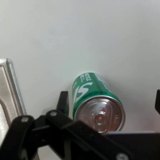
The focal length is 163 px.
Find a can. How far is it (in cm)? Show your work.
Position in the image: (89, 89)
Edge pixels: (73, 102), (121, 102)
Apparent size = 121 - 73 = 48 px
Actual size ≈ 5.5 cm
Distance = focal length × actual size / apparent size = 163 × 5.5 / 48 = 18.7 cm
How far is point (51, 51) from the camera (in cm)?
25.6
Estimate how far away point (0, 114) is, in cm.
27.9
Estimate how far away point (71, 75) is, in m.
0.269
